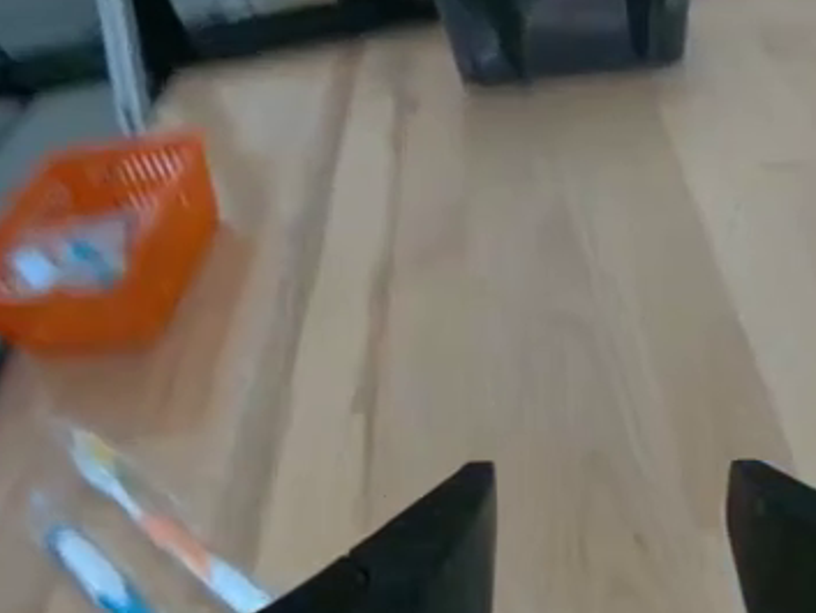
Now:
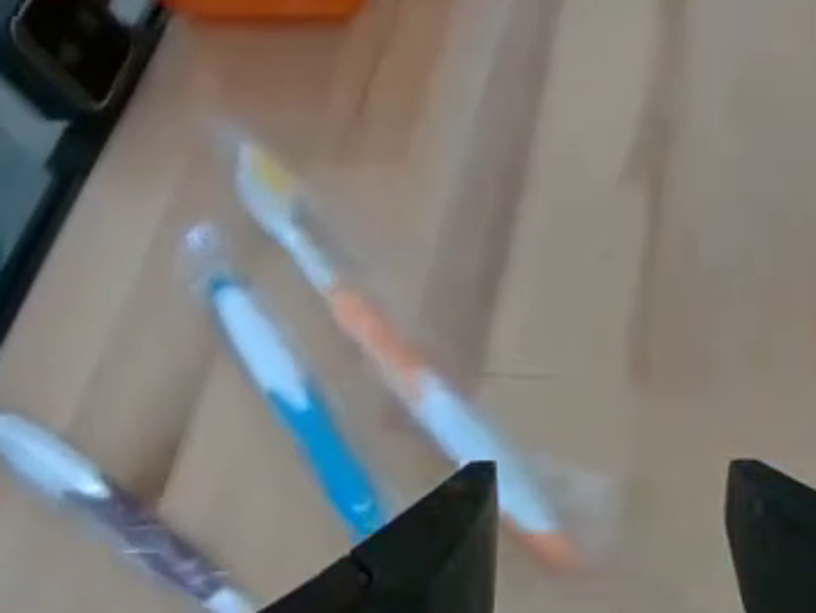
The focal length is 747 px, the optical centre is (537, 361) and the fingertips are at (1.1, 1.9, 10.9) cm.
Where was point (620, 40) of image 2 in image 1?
[346, 331]
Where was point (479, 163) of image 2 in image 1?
[253, 420]
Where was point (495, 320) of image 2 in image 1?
[267, 518]
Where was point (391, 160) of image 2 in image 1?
[189, 430]
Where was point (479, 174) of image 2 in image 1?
[253, 428]
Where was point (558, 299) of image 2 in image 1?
[309, 498]
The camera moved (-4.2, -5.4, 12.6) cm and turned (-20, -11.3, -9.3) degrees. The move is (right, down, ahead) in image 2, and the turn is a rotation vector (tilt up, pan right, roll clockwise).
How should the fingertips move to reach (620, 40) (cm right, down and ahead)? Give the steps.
Match in image 1: (346, 331)
Lens distortion: small
Without the rotation = (346, 331) rotated by (20, 11.3, 9.3) degrees = (518, 39)
Disparity in x = 518 - 620 = -102 px
Pixels from centre = 518 - 537 = -19 px
Depth = (focal length * move right - pixels from centre * move ahead) / disparity = (747 * (-4.2) - (-19) * 12.6) / (-102) = (-3137.4 - (-239.4)) / (-102) = -2898 / (-102) = 28.4 cm
Right of the camera = (x - centre x) * depth / focal length = (620 - 537) * 28.4 / 747 = 3.2 cm
Down from the camera = (y - centre y) * depth / focal length = (40 - 361) * 28.4 / 747 = -12.2 cm
From the fingertips = (right, down, depth) - fingertips = (3.2, -12.2, 28.4) - (1.1, 1.9, 10.9) = (2.1, -14.1, 17.5) cm
Is that point where the fingertips would close? no
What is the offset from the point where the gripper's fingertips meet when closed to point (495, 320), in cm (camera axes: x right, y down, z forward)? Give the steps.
Match in image 1: (267, 518)
Lens distortion: small
Without the rotation = (267, 518) rotated by (20, 11.3, 9.3) degrees = (426, 222)
Disparity in y = 222 - 320 = -98 px
Pixels from centre = 222 - 361 = -139 px
Depth = (focal length * move down - pixels from centre * move ahead) / disparity = (747 * (-5.4) - (-139) * 12.6) / (-98) = (-4033.8 - (-1751.4)) / (-98) = -2282.4 / (-98) = 23.3 cm
Right of the camera = (x - centre x) * depth / focal length = (495 - 537) * 23.3 / 747 = -1.3 cm
Down from the camera = (y - centre y) * depth / focal length = (320 - 361) * 23.3 / 747 = -1.3 cm
From the fingertips = (right, down, depth) - fingertips = (-1.3, -1.3, 23.3) - (1.1, 1.9, 10.9) = (-2.4, -3.2, 12.4) cm
Is that point where the fingertips would close? no
